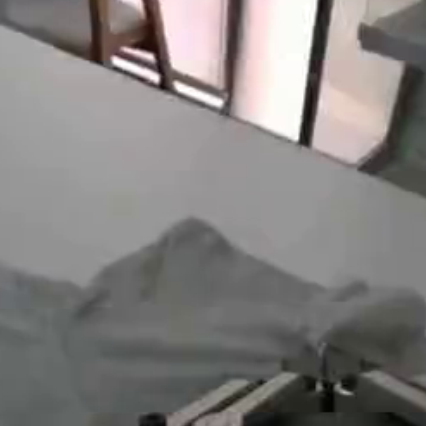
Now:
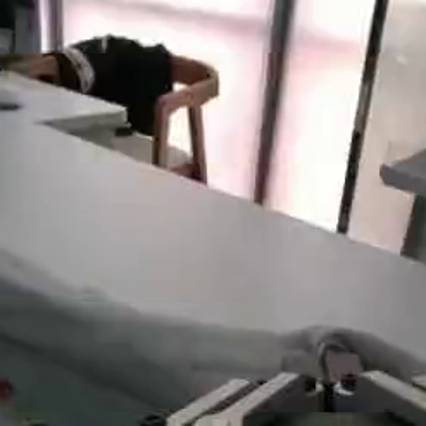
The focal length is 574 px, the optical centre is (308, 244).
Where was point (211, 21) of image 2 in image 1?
out of view
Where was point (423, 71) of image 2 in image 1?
out of view
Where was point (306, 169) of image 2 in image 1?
[281, 28]
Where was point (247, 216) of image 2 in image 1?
[136, 110]
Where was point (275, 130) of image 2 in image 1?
out of view
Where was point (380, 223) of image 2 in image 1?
[364, 94]
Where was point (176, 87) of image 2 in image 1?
out of view
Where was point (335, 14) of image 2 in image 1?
out of view
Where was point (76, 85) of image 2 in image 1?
out of view
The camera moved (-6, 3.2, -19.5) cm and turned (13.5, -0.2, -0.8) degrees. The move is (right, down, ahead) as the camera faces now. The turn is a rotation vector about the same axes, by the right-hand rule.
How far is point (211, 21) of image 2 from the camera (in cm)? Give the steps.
Same point in image 1: out of view, so can't triangulate
Depth by eye: about 207.7 cm
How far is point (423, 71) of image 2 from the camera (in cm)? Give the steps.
Same point in image 1: out of view, so can't triangulate
Depth by eye: about 142.3 cm
